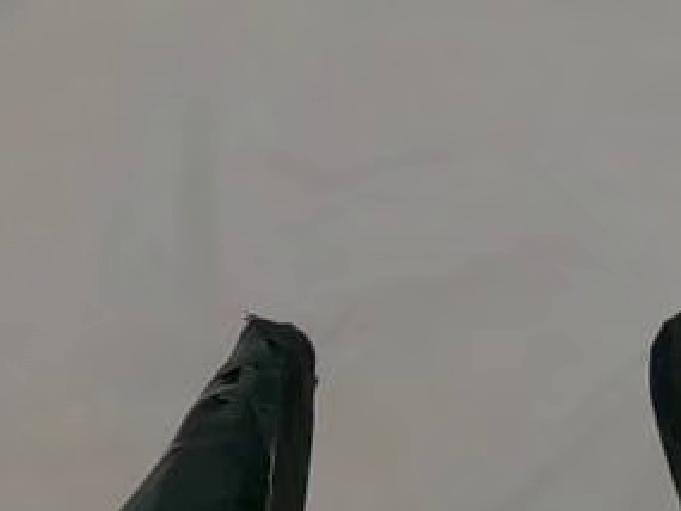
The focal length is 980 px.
Q: For this image, determine the depth of the spot at pixel [526, 156].
A: 63.6 cm
Q: Which of these two is further from the camera: the spot at pixel [228, 378], the spot at pixel [486, 180]?
A: The spot at pixel [486, 180]
Q: Along the viewing direction, how far away is the spot at pixel [362, 287]?
A: 57.3 cm
Q: When you look at this picture and think about how far things are from the camera, which would you say is nearer, the spot at pixel [517, 251] or the spot at pixel [290, 340]?
A: The spot at pixel [290, 340]
Q: From the camera, how far is the spot at pixel [541, 505]?
A: 45.1 cm
